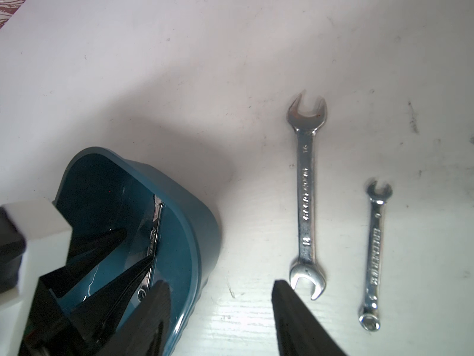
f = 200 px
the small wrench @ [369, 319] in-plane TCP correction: right 107 mm; down 63 mm
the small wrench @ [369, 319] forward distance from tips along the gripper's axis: 24 mm
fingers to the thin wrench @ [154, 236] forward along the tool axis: 101 mm
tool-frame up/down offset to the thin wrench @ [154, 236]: down 62 mm
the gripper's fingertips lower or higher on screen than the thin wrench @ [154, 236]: lower
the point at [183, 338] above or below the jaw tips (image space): below
